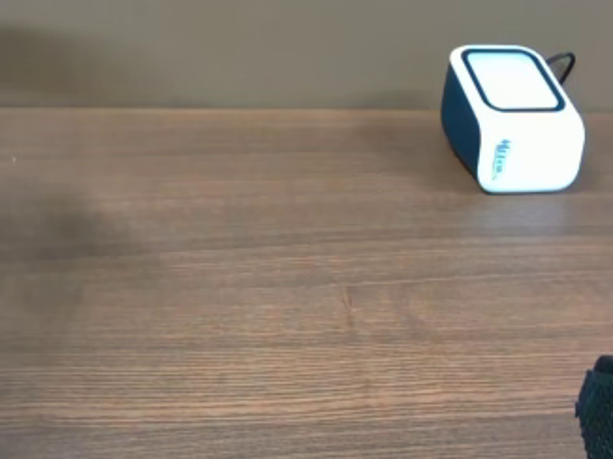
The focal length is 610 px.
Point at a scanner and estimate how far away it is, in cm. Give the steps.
Position in the image: (518, 117)
Endpoints: (440, 119), (581, 119)
Span in the image = 581 - 440 = 141 px
Actual span ~ 11.6 cm
Depth = focal length * actual span / span in the image = 610 * 11.6 / 141 = 50.2 cm
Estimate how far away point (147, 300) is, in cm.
36.7
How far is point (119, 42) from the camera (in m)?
0.583
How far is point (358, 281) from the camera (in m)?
0.392
